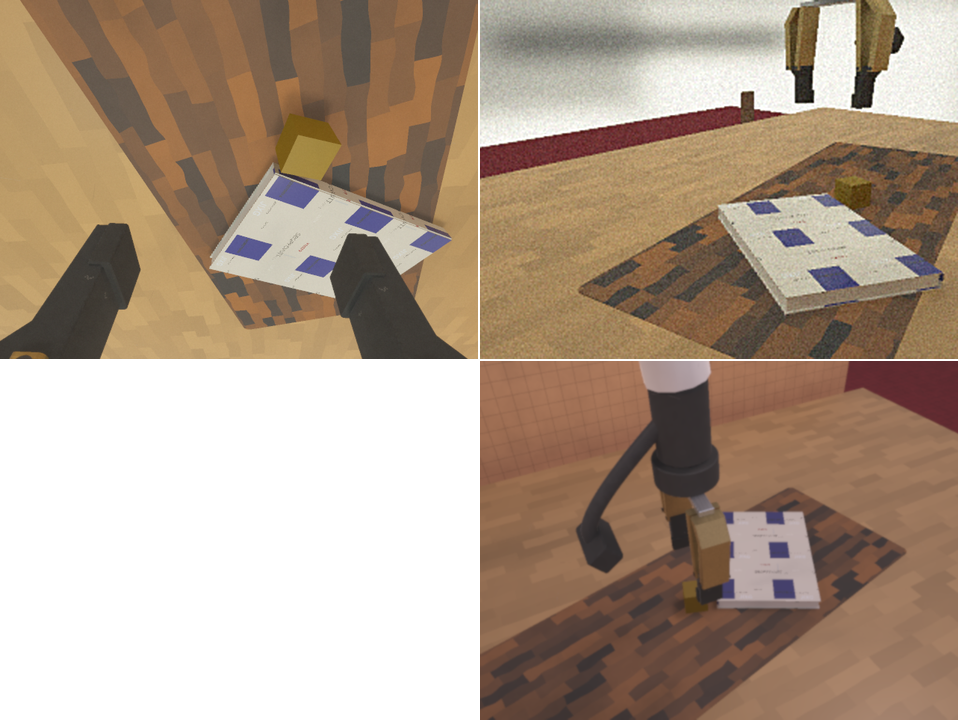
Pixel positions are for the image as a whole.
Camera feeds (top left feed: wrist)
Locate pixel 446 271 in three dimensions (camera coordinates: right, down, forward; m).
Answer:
(0.239, 0.106, 0.313)

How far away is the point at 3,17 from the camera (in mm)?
142

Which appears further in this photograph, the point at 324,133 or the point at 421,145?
the point at 421,145

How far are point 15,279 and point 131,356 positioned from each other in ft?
0.802

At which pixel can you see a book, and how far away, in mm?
[313, 233], 238 mm

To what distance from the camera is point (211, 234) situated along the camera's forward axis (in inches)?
10.10

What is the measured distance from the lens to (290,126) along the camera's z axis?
6.88 inches

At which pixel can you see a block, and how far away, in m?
(306, 147), 0.164 m

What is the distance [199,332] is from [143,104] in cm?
34.8

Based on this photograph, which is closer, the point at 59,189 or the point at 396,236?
the point at 59,189

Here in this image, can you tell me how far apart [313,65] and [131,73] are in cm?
10.8

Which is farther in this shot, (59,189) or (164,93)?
(59,189)

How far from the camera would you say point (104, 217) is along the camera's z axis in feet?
0.784

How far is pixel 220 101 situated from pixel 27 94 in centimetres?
11.9

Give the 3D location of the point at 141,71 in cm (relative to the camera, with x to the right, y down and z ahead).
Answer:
(-5.7, -6.4, 16.1)

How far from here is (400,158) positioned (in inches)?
8.17

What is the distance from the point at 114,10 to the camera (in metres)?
0.141

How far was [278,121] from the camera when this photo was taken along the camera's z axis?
184 millimetres

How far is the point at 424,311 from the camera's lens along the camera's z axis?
0.375 m
